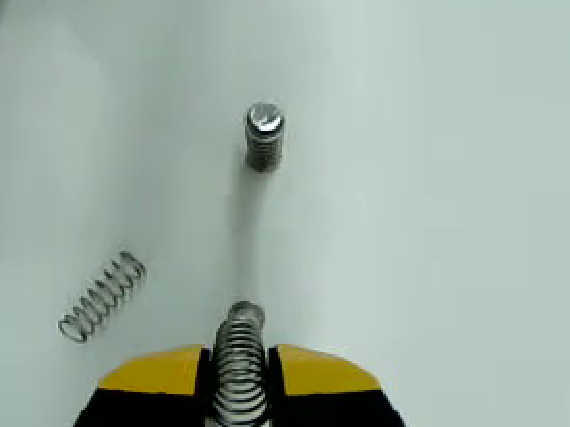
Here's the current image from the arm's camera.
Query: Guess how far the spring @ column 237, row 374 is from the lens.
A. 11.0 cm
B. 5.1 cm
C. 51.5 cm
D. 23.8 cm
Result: A
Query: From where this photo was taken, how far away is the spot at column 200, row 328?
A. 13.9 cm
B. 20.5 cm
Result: B
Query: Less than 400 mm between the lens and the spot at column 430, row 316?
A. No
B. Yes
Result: B
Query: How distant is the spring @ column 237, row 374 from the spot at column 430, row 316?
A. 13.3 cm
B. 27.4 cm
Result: A
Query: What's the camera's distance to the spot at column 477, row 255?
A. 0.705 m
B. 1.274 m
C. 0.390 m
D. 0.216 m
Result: D
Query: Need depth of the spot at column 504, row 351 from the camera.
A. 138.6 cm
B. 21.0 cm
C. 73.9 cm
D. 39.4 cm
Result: B
